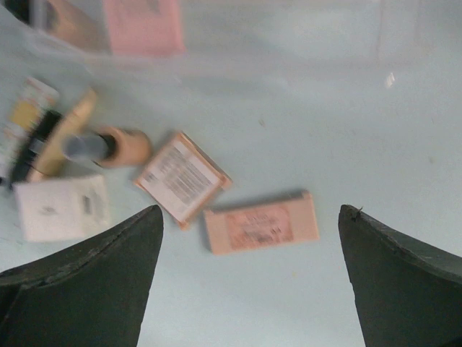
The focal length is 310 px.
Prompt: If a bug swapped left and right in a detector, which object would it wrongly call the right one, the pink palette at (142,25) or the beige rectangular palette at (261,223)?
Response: the pink palette

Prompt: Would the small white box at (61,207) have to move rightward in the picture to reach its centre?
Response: yes

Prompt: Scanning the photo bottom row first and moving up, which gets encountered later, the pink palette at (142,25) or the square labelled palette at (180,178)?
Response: the pink palette

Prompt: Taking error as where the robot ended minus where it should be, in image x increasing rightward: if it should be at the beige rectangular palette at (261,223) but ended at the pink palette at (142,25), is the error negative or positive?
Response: negative

